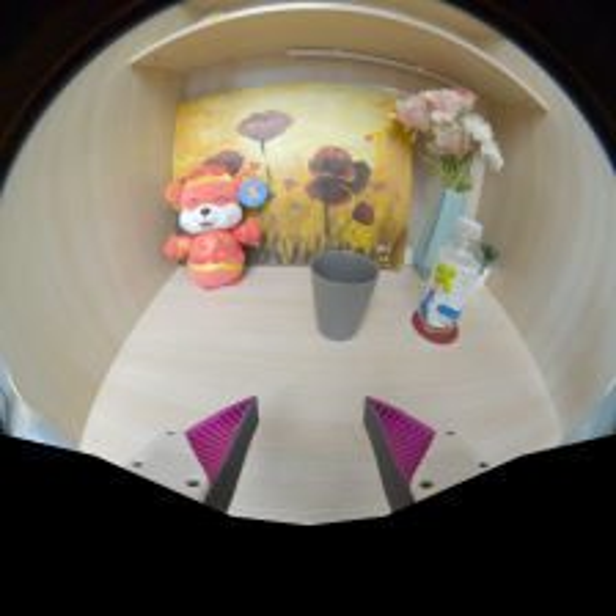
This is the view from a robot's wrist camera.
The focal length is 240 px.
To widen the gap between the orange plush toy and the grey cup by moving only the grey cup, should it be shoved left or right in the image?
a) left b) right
b
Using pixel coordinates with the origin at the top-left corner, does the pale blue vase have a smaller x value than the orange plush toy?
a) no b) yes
a
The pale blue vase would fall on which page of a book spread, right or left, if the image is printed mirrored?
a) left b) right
a
